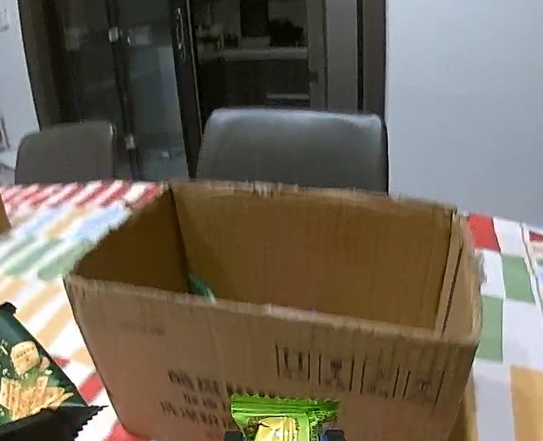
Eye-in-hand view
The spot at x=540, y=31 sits 105 centimetres from the camera.
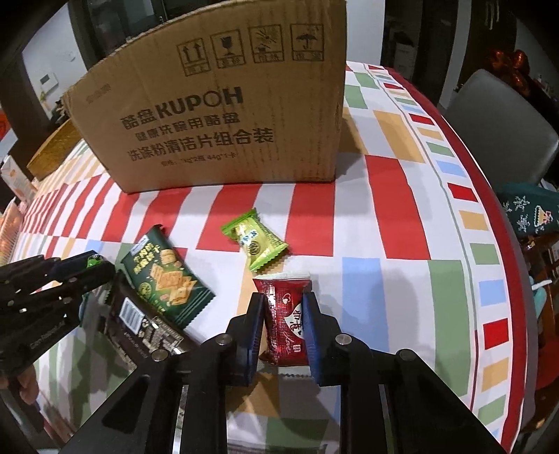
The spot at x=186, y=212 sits 18 centimetres from the camera.
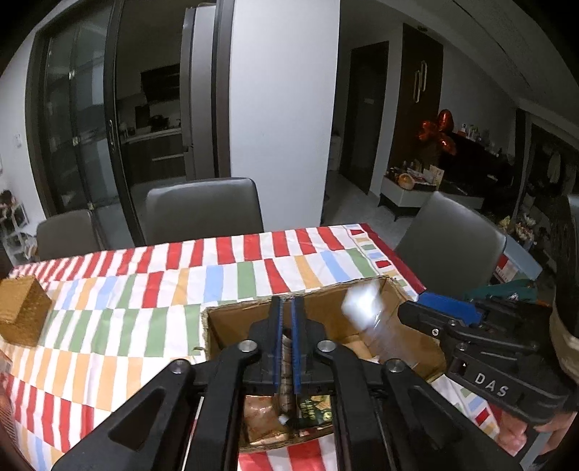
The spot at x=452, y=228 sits 62 centimetres from the camera.
